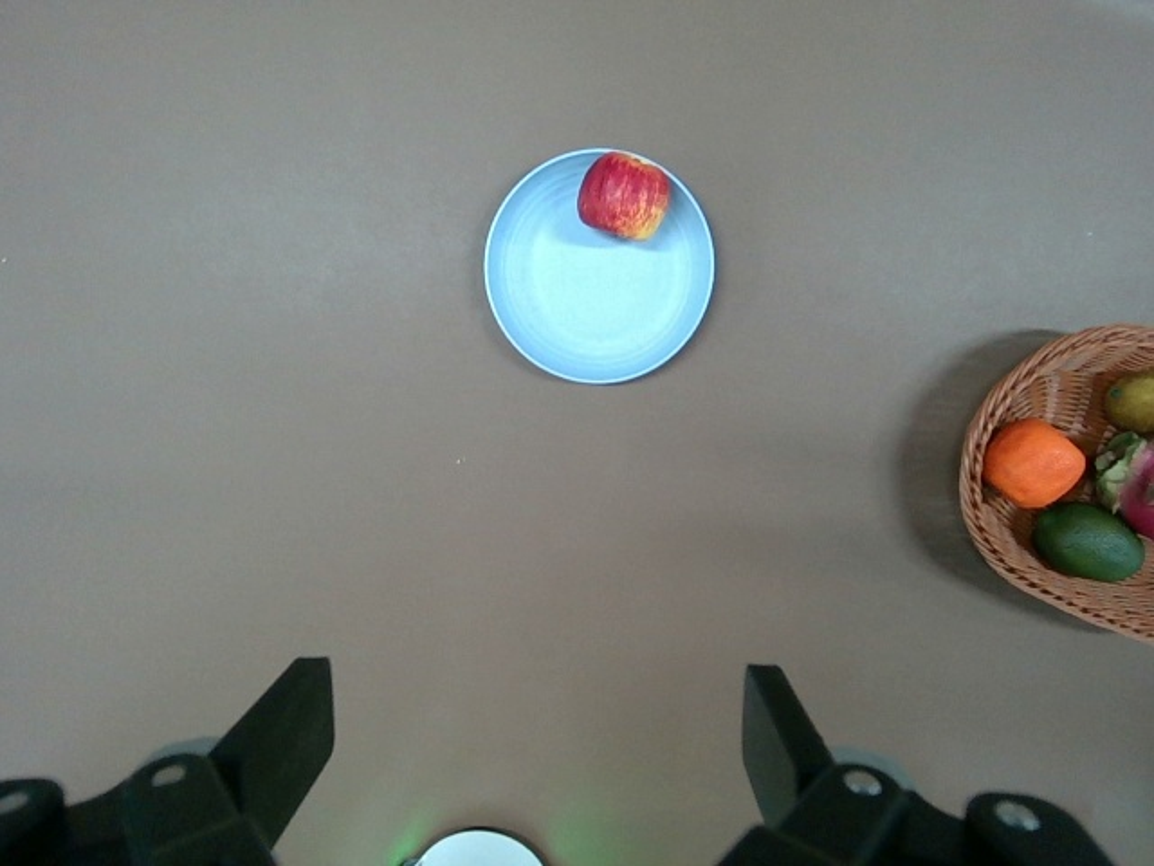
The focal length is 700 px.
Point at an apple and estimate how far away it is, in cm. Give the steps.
Pixel: (622, 197)
Edges: (585, 180), (664, 212)
Size in pixels = sqrt((664 - 585)^2 + (212 - 180)^2) = 85 px
Real size: about 6.7 cm
Distance = focal length * real size / size in pixels = 700 * 6.7 / 85 = 55.2 cm
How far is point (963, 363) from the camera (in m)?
0.637
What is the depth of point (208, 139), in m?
0.613
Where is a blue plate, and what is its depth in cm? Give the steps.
Pixel: (581, 300)
Edges: (490, 228), (703, 308)
Size in pixels = sqrt((703 - 490)^2 + (308 - 228)^2) = 228 px
Real size: about 19.7 cm
Distance = focal length * real size / size in pixels = 700 * 19.7 / 228 = 60.5 cm
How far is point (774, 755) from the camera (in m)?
0.127
